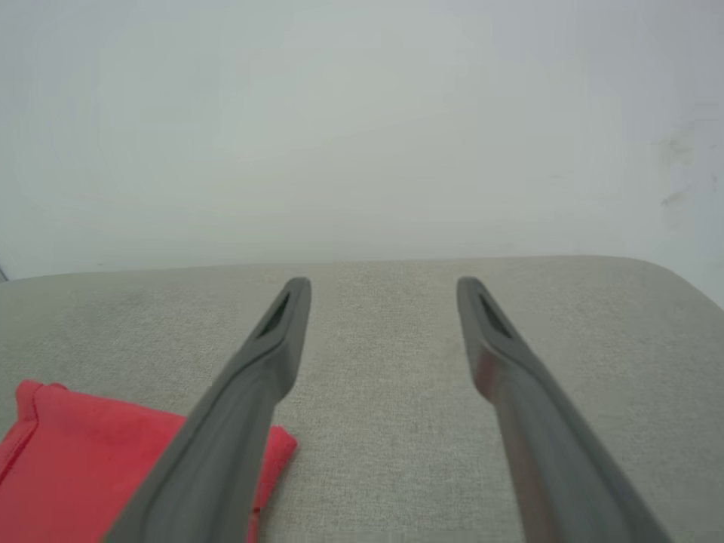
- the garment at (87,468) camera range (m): 0.257
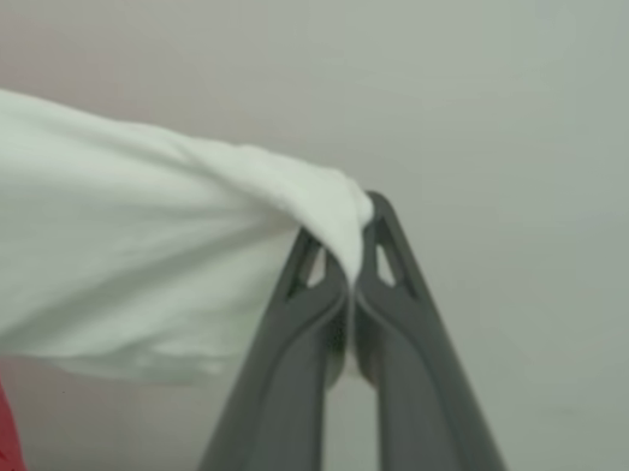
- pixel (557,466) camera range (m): 0.462
